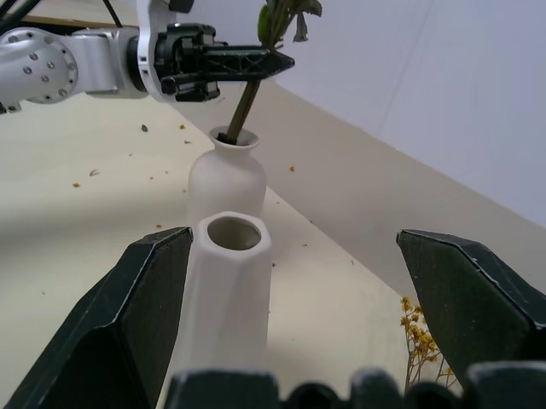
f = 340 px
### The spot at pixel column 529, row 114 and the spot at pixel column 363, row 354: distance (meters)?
~0.497 meters.

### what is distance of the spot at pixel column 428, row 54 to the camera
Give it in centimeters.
~63.0 centimeters.

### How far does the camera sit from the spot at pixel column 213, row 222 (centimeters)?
~19.3 centimeters.

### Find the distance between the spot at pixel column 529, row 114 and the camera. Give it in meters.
~0.541 meters.

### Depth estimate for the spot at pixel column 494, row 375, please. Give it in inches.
~1.9 inches.

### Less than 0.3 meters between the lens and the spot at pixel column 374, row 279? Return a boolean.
False

